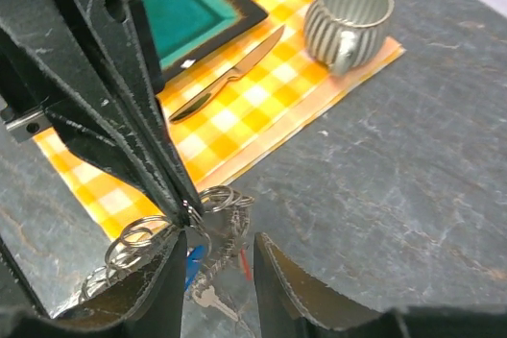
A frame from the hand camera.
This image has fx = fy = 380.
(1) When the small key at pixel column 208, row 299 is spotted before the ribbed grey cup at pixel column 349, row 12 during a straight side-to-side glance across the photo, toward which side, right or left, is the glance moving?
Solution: Right.
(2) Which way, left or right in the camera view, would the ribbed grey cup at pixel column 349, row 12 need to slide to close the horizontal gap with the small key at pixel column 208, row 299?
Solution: Left.
